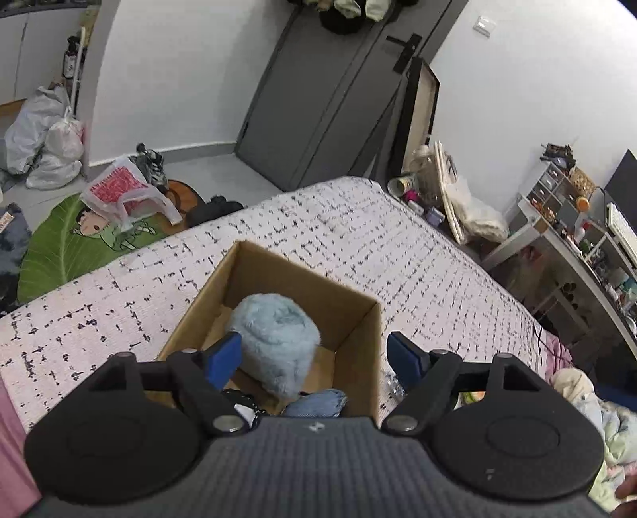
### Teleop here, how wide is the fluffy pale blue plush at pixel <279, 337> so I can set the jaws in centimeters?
7.8 cm.

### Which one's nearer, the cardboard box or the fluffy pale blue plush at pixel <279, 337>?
The fluffy pale blue plush.

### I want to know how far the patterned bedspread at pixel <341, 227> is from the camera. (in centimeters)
53.7 cm.

